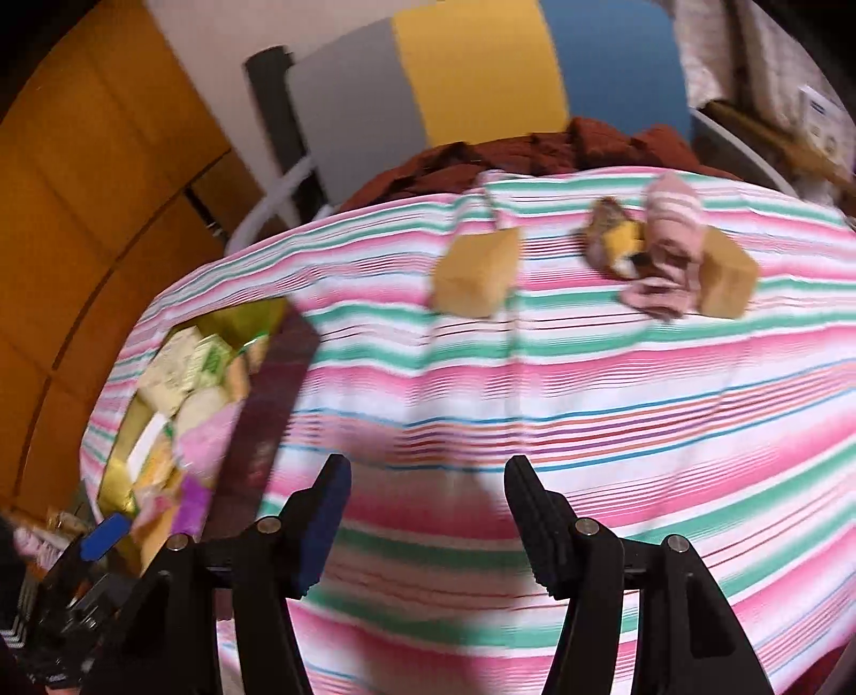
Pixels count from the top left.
**The yellow sponge seen at column 474, row 278 is how far from the striped cloth seen at column 453, row 609 (centimetres)? Round it.**
20

**Determine the physical width of the yellow sponge seen at column 474, row 278. Give it in centimetres. Round it.**
6

**distance from camera to the striped cloth (centimetres)? Round it.**
14

